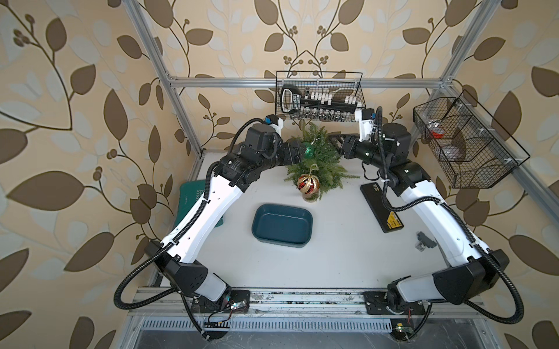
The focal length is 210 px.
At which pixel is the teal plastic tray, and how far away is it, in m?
(293, 228), 0.940 m
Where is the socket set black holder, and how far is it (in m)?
(322, 102), 0.841 m
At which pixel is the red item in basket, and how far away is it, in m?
(434, 134), 0.828 m
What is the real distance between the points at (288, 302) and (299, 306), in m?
0.043
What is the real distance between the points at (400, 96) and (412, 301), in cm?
84.9
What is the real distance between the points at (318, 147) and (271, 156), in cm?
27.9
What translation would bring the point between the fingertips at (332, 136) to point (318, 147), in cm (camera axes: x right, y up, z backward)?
-3.5, -2.8, -6.7
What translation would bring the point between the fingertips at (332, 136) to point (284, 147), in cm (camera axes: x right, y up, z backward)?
-15.5, -4.8, 9.6
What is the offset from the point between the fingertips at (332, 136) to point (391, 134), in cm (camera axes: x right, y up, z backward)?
10.2, -2.7, 18.4
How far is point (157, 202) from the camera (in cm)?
90.2
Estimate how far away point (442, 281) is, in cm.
45.9
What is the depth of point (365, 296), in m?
0.762
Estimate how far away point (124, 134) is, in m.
0.720
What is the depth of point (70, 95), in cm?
54.2
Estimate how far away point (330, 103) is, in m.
0.840
